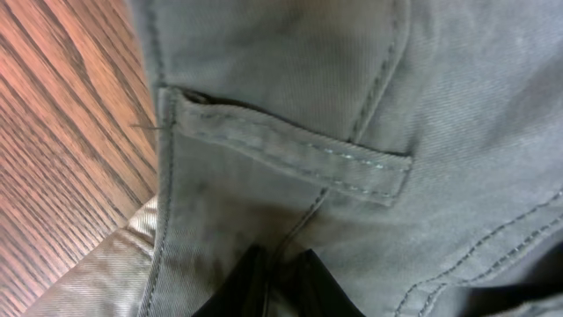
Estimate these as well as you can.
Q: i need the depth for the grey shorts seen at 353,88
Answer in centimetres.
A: approx. 10.7 cm
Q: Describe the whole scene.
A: A grey garment with visible stitching and a pocket lies on a reddish-brown wood-grain surface. A paler piece of fabric shows at the lower left. The dark tips of a gripper are at the bottom edge, close to the fabric.
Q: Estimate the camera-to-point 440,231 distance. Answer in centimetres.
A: approx. 12.1 cm
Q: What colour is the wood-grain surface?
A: The wood-grain surface is reddish brown.
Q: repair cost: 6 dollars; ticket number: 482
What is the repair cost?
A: The repair cost is 6 dollars.
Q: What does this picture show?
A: It shows a close-up of a grey garment with a stitched pocket, lying on a wood-grain surface with dark gripper tips at the bottom edge.
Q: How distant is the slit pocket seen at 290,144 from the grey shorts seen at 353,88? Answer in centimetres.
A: approx. 3.2 cm
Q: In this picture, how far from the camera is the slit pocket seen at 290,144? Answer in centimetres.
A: approx. 10.6 cm
